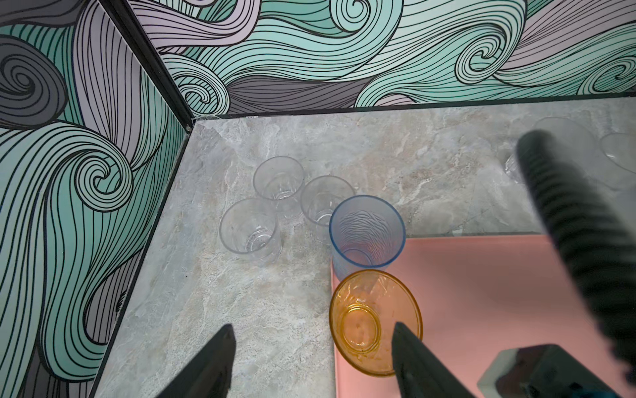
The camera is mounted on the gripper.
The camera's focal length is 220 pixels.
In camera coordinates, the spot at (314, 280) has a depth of 0.36 m.
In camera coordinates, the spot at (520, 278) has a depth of 0.34 m.
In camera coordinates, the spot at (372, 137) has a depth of 0.51 m.
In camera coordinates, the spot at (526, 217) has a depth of 0.39 m.
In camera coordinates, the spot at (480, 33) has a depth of 0.46 m.
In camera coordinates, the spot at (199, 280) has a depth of 0.37 m.
